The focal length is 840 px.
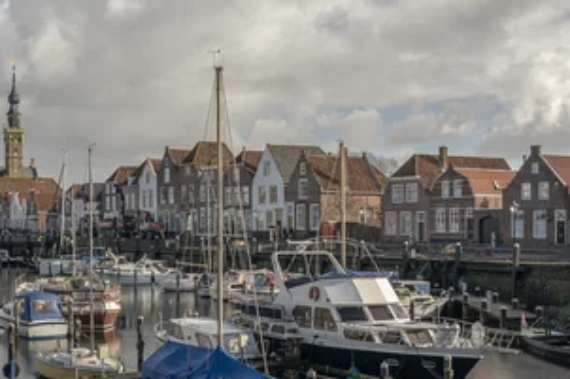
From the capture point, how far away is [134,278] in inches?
2842

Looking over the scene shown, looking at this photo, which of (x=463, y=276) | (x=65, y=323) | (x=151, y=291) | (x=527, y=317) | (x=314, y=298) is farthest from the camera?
(x=151, y=291)

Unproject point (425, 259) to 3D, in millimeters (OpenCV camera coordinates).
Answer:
(10227, 5163, 63088)

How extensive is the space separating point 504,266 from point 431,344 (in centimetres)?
2836

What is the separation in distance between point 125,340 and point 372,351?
19.1 m

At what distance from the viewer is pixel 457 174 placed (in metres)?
75.1

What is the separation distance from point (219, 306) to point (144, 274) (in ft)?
181

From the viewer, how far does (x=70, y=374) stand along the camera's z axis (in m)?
30.1

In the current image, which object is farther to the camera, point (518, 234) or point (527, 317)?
point (518, 234)

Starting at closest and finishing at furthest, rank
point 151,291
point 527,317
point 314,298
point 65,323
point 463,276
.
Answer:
point 314,298
point 65,323
point 527,317
point 463,276
point 151,291

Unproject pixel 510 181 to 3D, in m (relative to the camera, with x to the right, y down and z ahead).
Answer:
(18.76, -0.60, 72.92)

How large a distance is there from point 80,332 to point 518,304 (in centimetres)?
2751

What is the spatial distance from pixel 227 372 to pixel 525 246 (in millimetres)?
48585

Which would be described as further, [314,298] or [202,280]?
[202,280]

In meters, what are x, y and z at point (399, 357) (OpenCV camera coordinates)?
(3.94, 5.88, 29.79)

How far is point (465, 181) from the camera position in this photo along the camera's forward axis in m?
74.3

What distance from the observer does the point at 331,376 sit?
3206 cm

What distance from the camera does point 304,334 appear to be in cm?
3268

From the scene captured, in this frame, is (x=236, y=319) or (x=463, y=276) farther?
(x=463, y=276)

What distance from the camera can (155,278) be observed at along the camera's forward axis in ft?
249

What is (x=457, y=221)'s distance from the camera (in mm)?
74760

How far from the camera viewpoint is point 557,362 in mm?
38913

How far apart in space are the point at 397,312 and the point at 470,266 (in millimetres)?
27878
